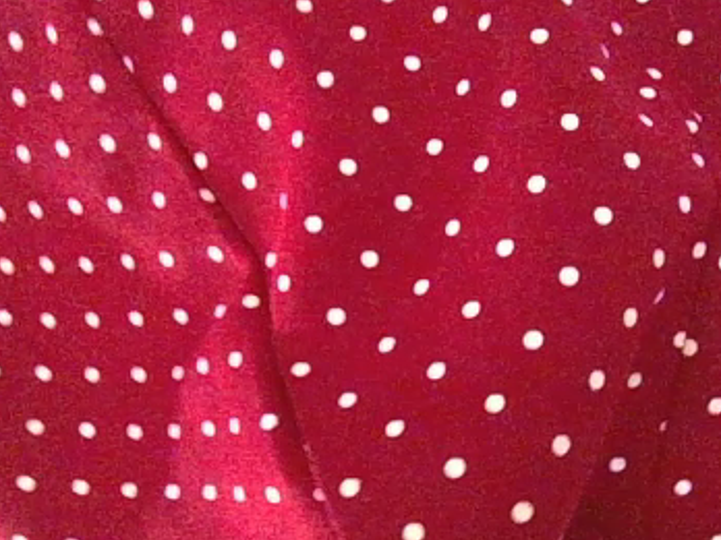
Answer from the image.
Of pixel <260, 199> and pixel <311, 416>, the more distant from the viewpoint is pixel <260, 199>.
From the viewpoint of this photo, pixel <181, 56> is 17 centimetres away.
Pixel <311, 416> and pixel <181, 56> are 8 centimetres apart.
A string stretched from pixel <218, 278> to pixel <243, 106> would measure 3 centimetres.
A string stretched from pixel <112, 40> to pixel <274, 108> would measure 4 centimetres.
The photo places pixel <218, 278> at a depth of 17 centimetres.
